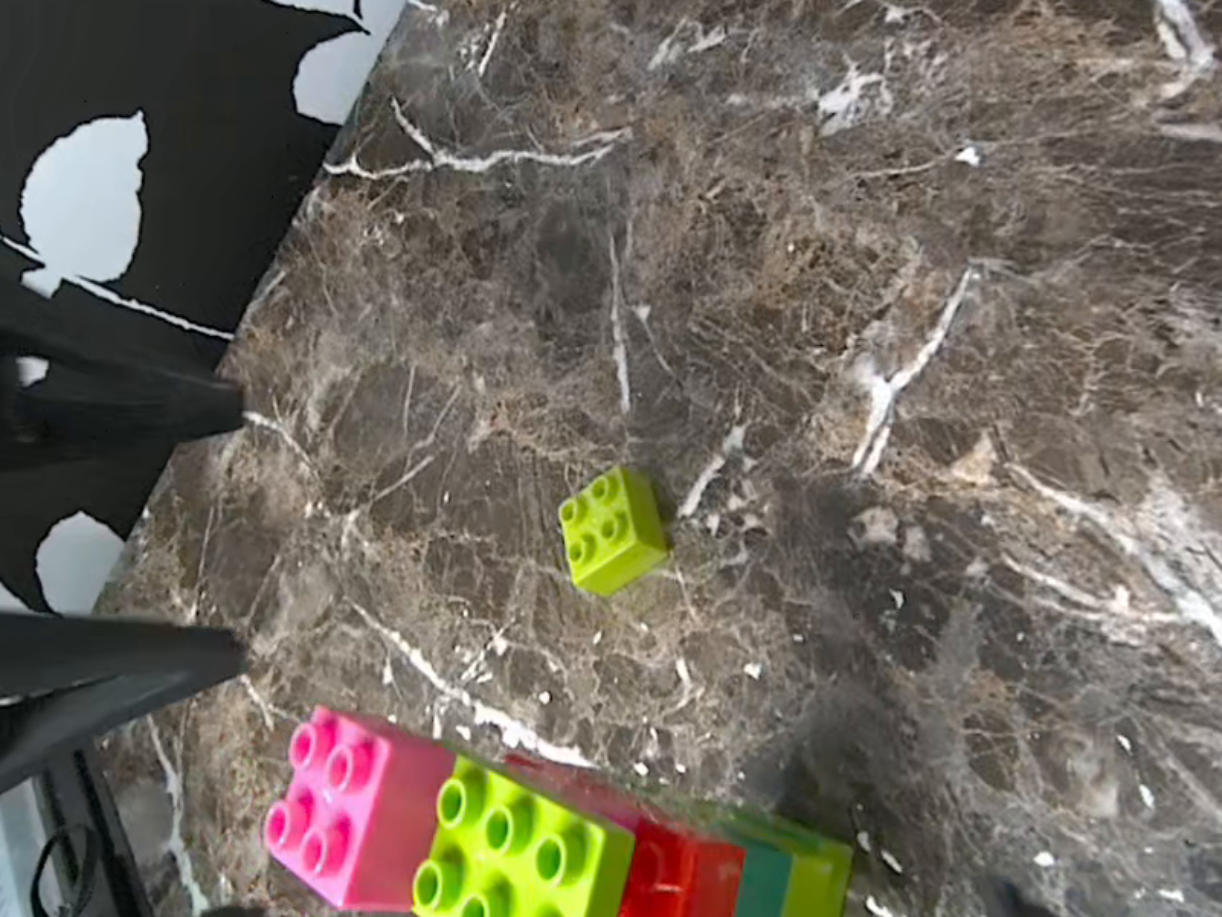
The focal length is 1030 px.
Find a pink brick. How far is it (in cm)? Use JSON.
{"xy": [347, 824], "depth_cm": 21.7}
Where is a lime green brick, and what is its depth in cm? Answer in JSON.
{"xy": [520, 882], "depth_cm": 20.5}
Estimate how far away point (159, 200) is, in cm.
68.3
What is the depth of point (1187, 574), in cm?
26.0
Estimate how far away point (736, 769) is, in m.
0.326
